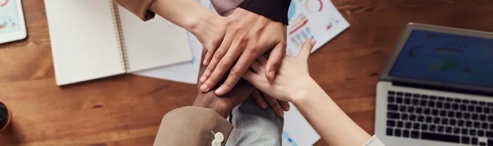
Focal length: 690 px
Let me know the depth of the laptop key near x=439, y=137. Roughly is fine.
1.5 m
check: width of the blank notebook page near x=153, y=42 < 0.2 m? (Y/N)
Y
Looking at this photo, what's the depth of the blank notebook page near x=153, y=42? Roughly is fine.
1.6 m
